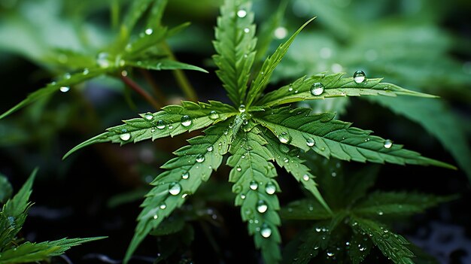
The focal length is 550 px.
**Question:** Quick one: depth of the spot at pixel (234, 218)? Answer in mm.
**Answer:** Around 201 mm.

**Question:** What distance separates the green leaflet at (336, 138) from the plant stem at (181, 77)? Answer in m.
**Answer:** Around 0.070 m.

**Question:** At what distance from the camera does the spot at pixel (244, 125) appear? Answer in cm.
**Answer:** Around 16.0 cm.

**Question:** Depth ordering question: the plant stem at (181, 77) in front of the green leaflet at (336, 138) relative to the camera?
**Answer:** No.

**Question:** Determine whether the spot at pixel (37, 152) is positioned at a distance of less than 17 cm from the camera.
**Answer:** No.

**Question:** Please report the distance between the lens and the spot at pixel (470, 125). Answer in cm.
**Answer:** Around 23.0 cm.

